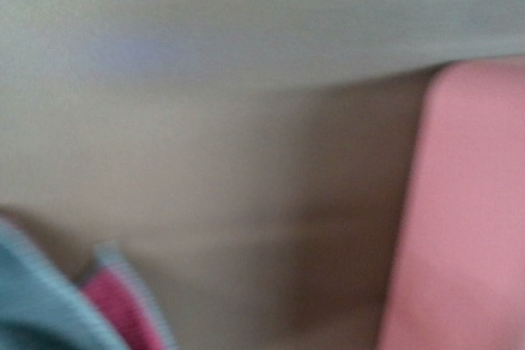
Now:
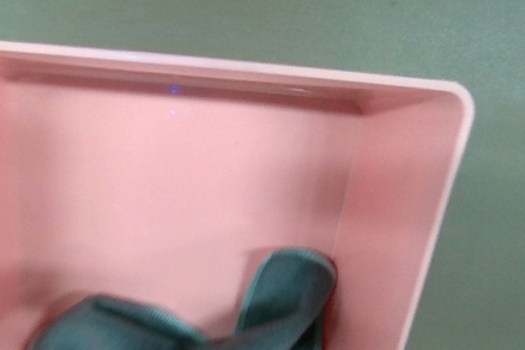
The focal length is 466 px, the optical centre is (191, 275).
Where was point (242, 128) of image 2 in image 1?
out of view
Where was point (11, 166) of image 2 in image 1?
[416, 200]
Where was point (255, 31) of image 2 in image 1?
out of view
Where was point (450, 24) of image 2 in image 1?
out of view
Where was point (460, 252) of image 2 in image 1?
out of view
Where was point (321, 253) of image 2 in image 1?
out of view
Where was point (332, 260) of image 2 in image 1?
out of view
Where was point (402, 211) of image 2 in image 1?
out of view
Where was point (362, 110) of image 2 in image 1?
out of view
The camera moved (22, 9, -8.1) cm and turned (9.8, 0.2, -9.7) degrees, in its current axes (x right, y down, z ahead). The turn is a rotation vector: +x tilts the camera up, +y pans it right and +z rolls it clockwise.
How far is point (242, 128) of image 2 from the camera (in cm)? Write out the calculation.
Match in image 1: out of view, so can't triangulate
Depth by eye: about 29.2 cm
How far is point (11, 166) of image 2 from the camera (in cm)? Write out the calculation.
Match in image 1: (416, 200)
Lens distortion: small
Corrected for the turn = (416, 200) rotated by (-9.8, -0.2, 9.7) degrees = (415, 318)
Disparity in x = 415 - 11 = 404 px
Pixels from centre = 415 - 191 = 224 px
Depth = (focal length * move right - pixels from centre * move ahead) / disparity = (466 * 22 - 224 * (-8.1)) / 404 = (10252 - (-1814.4)) / 404 = 12066.4 / 404 = 29.9 cm
